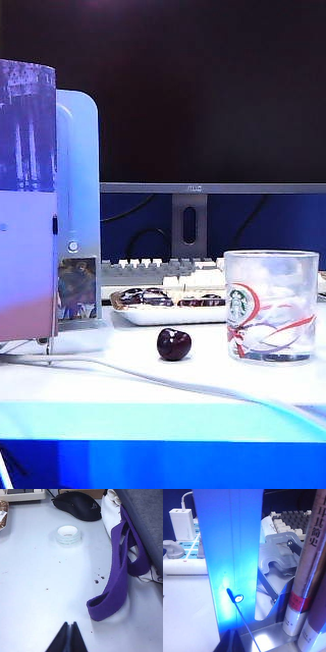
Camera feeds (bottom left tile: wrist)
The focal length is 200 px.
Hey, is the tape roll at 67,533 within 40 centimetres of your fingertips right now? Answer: yep
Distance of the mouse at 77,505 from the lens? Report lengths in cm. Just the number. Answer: 42.1
